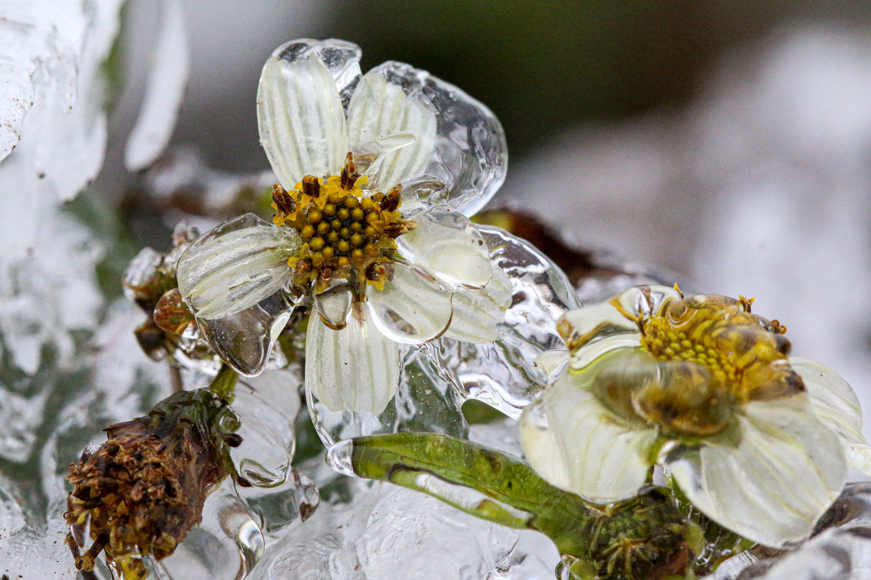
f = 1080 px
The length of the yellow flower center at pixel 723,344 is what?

Approx. 0.012 m.

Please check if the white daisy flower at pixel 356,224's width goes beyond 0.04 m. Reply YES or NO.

NO.

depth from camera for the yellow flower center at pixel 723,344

Approx. 0.080 m.

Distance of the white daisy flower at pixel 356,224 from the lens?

Approx. 0.090 m.

